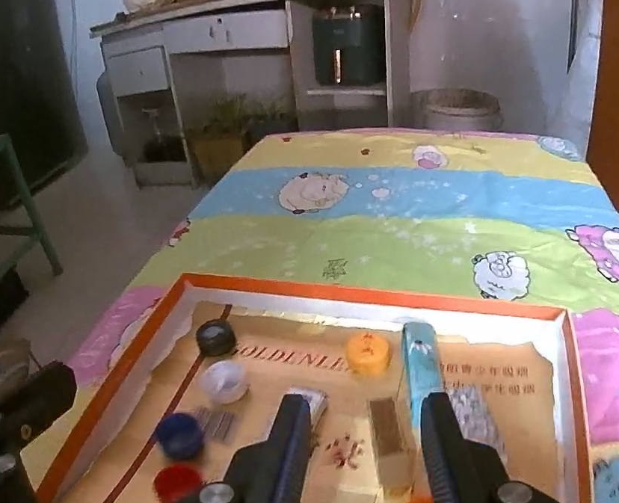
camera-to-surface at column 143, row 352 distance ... 12.7 in.
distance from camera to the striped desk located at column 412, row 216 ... 18.4 in.
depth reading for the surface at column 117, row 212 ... 73.5 in.
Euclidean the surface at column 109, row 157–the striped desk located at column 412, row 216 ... 98.0 in.
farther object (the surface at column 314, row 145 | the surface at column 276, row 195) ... The surface at column 314, row 145.
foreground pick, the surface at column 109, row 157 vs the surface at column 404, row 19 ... The surface at column 404, row 19.
